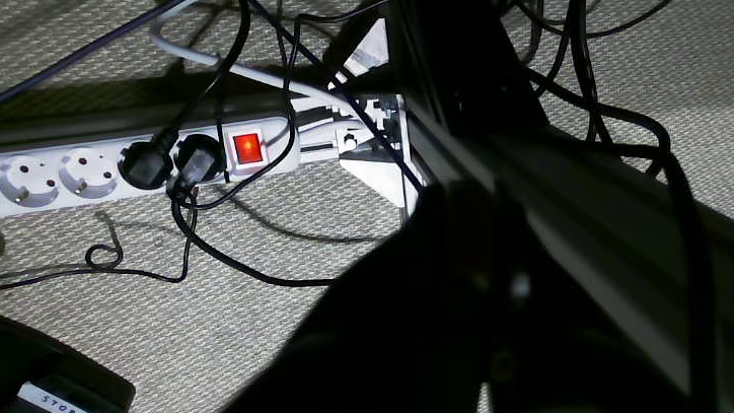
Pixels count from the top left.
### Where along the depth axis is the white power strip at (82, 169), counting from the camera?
18.0 in

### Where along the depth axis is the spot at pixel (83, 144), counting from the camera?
17.7 in

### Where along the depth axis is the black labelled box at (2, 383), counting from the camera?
21.0 in

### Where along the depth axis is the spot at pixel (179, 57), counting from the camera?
18.4 in

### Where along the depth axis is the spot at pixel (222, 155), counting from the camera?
17.9 in

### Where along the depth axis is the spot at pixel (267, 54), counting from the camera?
18.0 in

